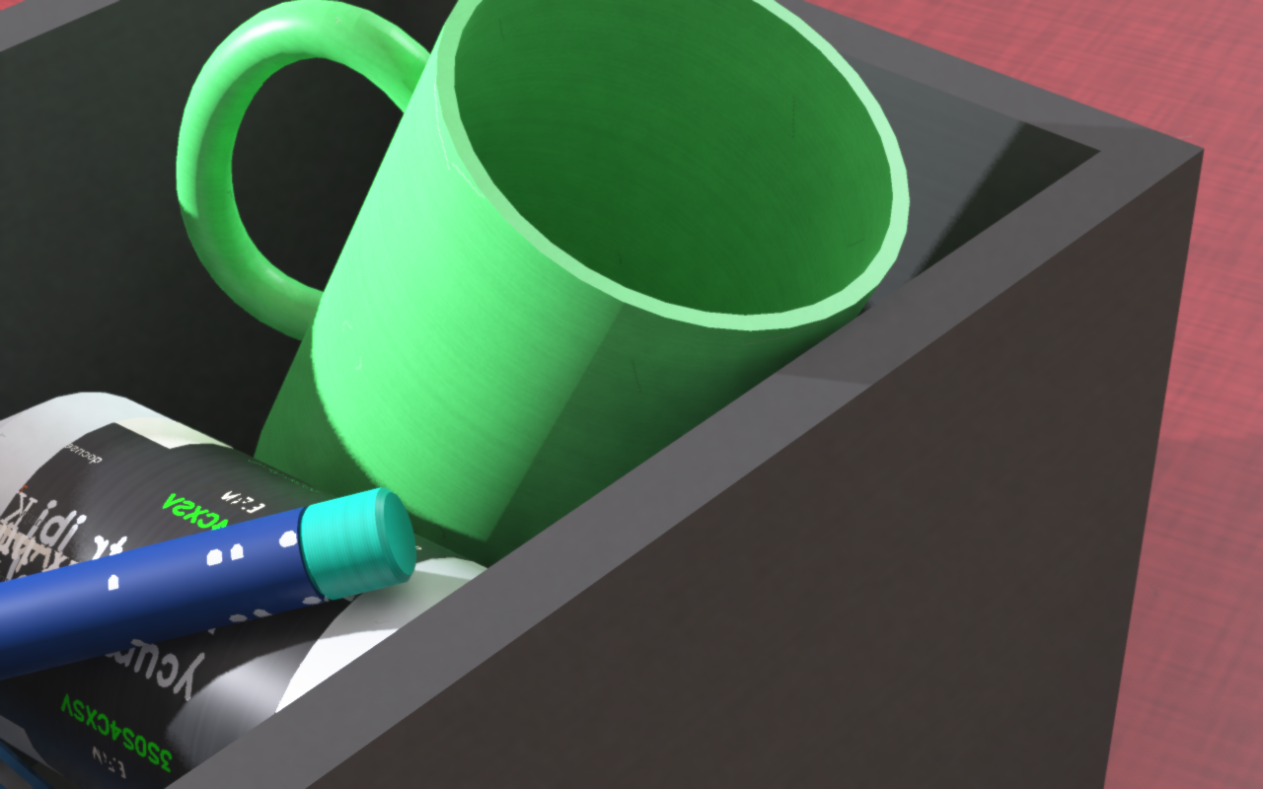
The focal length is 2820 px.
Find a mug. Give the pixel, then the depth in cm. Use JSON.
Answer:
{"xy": [500, 320], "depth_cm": 44.7}

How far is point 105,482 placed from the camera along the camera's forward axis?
18.30 inches

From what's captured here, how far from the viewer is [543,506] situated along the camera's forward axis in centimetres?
47.3

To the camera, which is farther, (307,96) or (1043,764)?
(307,96)

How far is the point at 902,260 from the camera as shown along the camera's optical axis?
1.786 feet

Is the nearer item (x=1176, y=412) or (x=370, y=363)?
(x=370, y=363)

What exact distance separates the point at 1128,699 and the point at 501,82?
233mm

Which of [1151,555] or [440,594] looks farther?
[1151,555]

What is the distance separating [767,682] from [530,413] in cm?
5.8

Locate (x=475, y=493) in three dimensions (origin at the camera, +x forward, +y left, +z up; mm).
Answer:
(475, 26, -17)

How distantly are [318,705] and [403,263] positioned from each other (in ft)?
0.36

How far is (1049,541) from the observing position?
51.6 centimetres

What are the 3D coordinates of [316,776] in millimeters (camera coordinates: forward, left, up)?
(359, 40, -49)

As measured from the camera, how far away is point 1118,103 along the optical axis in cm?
88.4

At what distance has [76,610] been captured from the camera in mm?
433

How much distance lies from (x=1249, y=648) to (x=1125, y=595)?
0.11m

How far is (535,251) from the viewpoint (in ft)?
1.43

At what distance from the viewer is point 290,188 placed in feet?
1.98
